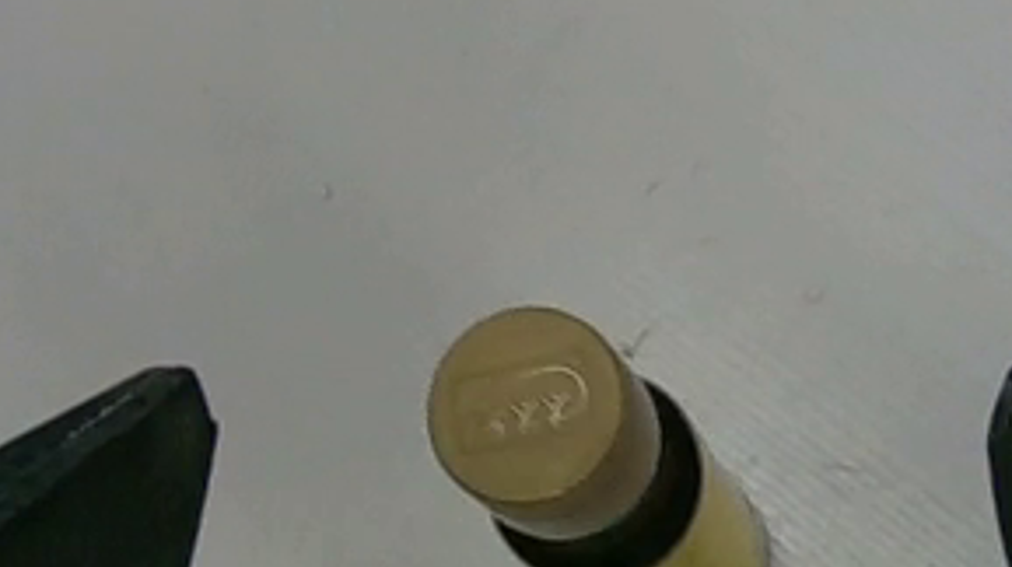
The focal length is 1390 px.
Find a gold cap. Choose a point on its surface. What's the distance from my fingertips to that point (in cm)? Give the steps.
Where the fingertips would meet: at (590, 397), depth ≈ 14.9 cm
Gold cap: at (544, 421), depth ≈ 18.2 cm
Forward = object depth - fingertip depth = 18.2 - 14.9 = 3.3 cm
Right of the fingertips ≈ -0.6 cm
Down from the fingertips ≈ 0.8 cm
Distance = √(forward² + right² + down²) = √(3.3² + (-0.6)² + 0.8²) = 3.4 cm
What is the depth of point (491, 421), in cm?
18.4
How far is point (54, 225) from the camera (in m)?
0.388
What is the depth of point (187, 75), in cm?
39.8
